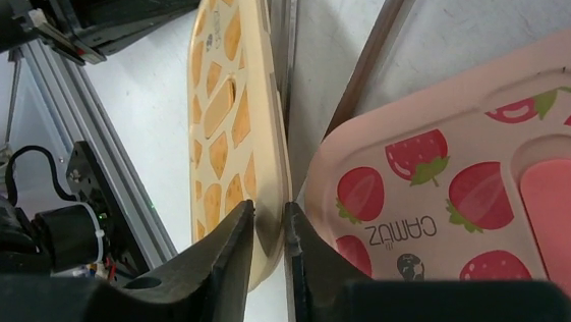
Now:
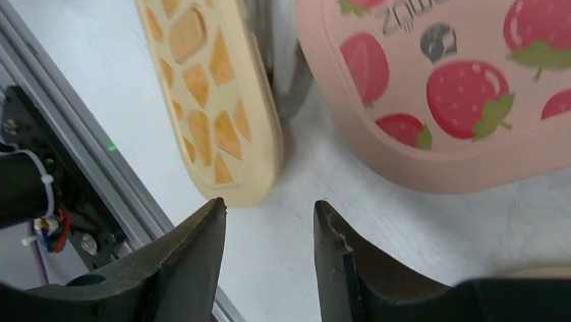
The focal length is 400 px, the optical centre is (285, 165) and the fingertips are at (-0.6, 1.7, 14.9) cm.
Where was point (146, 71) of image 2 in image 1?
[182, 157]
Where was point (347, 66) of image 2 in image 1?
[341, 254]
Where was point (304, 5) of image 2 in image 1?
[312, 199]
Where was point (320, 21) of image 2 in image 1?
[322, 215]
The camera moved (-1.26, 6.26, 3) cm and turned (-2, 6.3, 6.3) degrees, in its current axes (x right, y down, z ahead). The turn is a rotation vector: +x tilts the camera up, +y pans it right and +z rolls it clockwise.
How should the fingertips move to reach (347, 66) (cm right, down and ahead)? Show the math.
In image 1: (341, 254)
Lens distortion: small
Corrected for the turn = (341, 254) rotated by (2, -6.3, -6.3) degrees = (305, 234)
Disparity in y = 234 - 66 = 168 px
Pixels from centre = 234 - 165 = 69 px
Depth = (focal length * move down - pixels from centre * move ahead) / disparity = (400 * 6.26 - 69 * 3) / 168 = (2504 - 207) / 168 = 2297 / 168 = 13.7 cm
Right of the camera = (x - centre x) * depth / focal length = (347 - 285) * 13.7 / 400 = 2.1 cm
Down from the camera = (y - centre y) * depth / focal length = (66 - 165) * 13.7 / 400 = -3.4 cm
From the fingertips = (right, down, depth) - fingertips = (2.1, -3.4, 13.7) - (-0.6, 1.7, 14.9) = (2.7, -5.1, -1.2) cm
Between the fingers? no
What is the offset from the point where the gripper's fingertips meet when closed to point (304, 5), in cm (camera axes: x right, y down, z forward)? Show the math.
In image 1: (312, 199)
Lens distortion: small
Corrected for the turn = (312, 199) rotated by (2, -6.3, -6.3) degrees = (271, 184)
Disparity in y = 184 - 5 = 179 px
Pixels from centre = 184 - 165 = 19 px
Depth = (focal length * move down - pixels from centre * move ahead) / disparity = (400 * 6.26 - 19 * 3) / 179 = (2504 - 57) / 179 = 2447 / 179 = 13.7 cm
Right of the camera = (x - centre x) * depth / focal length = (304 - 285) * 13.7 / 400 = 0.7 cm
Down from the camera = (y - centre y) * depth / focal length = (5 - 165) * 13.7 / 400 = -5.5 cm
From the fingertips = (right, down, depth) - fingertips = (0.7, -5.5, 13.7) - (-0.6, 1.7, 14.9) = (1.3, -7.2, -1.2) cm
Between the fingers? no
